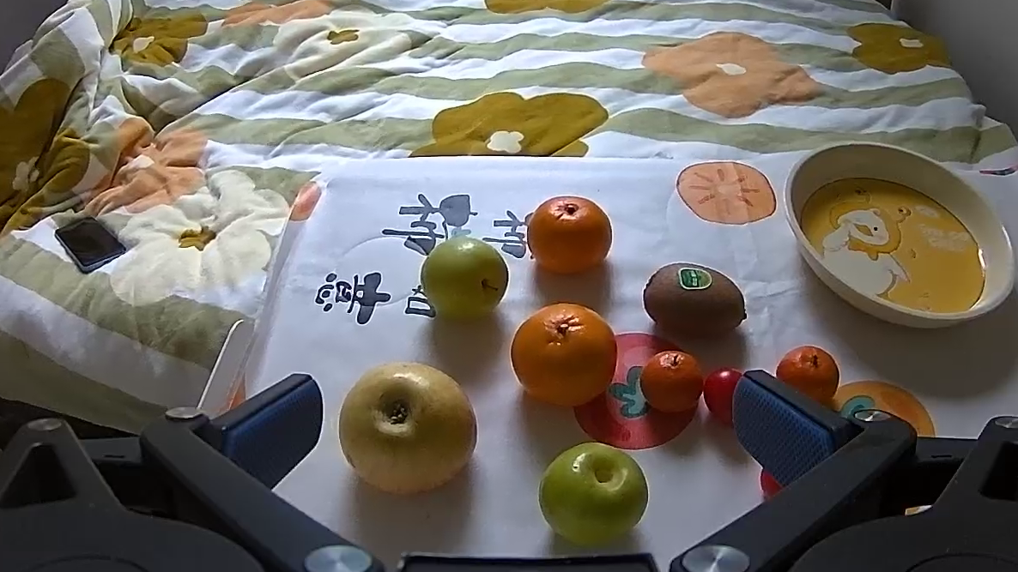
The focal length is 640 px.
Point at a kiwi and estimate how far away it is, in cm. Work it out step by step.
Position in the image: (688, 298)
Edges: (688, 333), (703, 266)
Apparent size = sqrt((703 - 688)**2 + (333 - 266)**2) = 69 px
Physical size ~ 4.3 cm
Depth = focal length * physical size / apparent size = 640 * 4.3 / 69 = 39.9 cm
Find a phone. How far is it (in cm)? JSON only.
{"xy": [87, 240], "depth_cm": 77.1}
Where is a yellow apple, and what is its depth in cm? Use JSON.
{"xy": [407, 423], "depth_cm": 30.1}
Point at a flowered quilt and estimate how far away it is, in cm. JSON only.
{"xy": [159, 109], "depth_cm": 99.5}
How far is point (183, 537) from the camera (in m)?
0.06
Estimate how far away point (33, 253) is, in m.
0.72
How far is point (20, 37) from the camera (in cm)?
101.7
